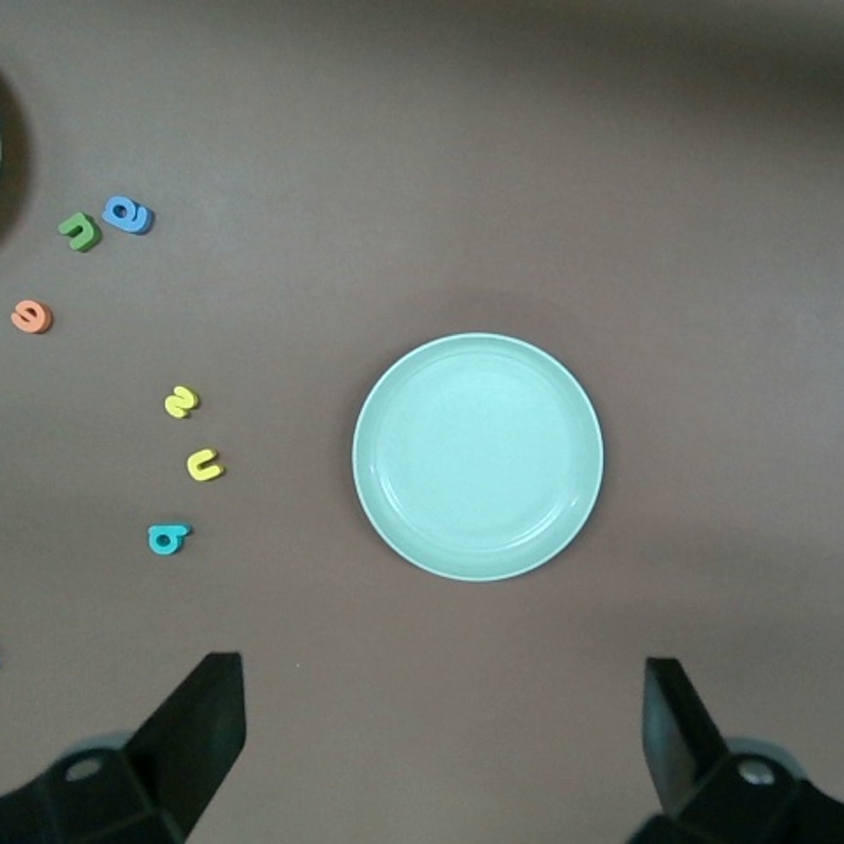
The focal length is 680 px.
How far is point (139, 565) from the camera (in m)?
0.575
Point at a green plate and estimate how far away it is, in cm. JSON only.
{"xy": [477, 438], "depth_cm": 55.7}
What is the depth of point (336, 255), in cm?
54.7
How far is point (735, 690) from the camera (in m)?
0.585
